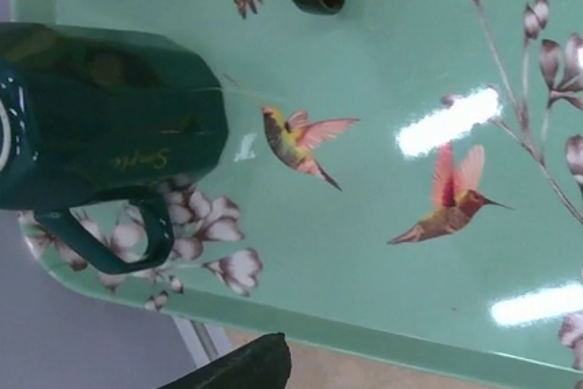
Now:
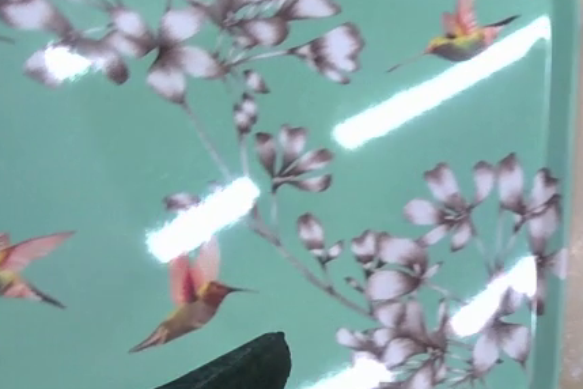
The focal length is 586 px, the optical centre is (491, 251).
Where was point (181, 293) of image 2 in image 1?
[441, 196]
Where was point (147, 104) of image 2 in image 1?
out of view
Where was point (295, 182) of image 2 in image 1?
[572, 99]
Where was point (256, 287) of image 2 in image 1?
[512, 204]
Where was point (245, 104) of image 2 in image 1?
[537, 5]
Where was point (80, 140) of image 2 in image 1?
[378, 29]
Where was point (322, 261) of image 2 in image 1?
out of view
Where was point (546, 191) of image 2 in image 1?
out of view
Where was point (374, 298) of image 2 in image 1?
out of view
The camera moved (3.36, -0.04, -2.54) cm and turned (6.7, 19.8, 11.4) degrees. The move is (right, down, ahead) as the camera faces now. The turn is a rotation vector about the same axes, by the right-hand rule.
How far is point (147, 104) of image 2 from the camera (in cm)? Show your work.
Match in image 1: out of view, so can't triangulate
Depth: about 29.4 cm
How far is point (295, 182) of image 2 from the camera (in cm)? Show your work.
Match in image 1: (572, 99)
Lens distortion: small
Without the rotation = (572, 99) rotated by (-6.7, -19.8, -11.4) degrees = (344, 176)
Disparity in x = 344 - 295 = 49 px
Pixels from centre = 344 - 491 = -147 px
Depth = (focal length * move right - pixels from centre * move ahead) / disparity = (586 * 3.36 - (-147) * (-2.54)) / 49 = (1968.96 - 373.38) / 49 = 1595.58 / 49 = 32.6 cm
